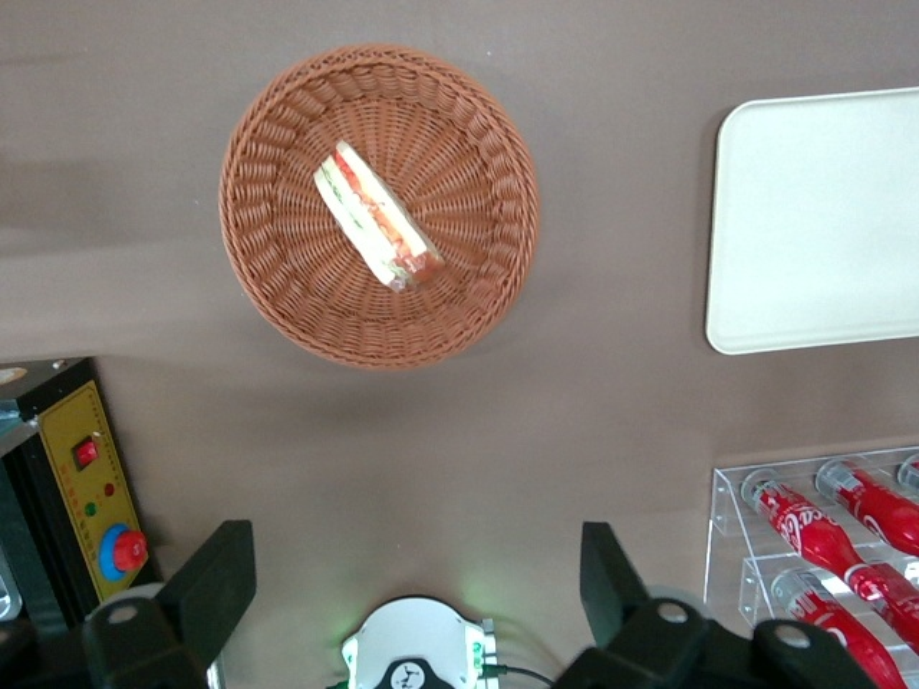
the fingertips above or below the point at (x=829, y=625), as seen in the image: above
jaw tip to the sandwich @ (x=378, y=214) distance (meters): 0.358
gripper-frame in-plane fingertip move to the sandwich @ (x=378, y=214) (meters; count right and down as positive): [-0.058, -0.116]
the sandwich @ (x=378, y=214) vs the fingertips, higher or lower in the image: higher
